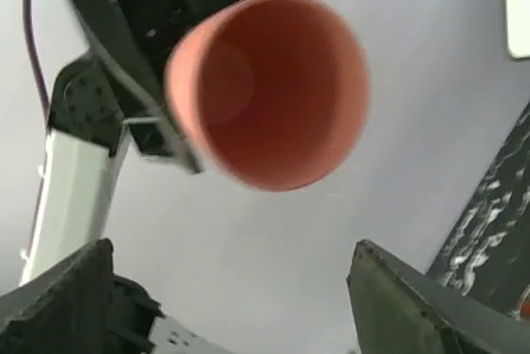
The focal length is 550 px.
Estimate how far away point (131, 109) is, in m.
0.298
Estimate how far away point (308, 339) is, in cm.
89.3
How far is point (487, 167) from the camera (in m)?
0.764
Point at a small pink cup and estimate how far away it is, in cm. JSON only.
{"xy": [266, 80], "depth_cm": 27.4}
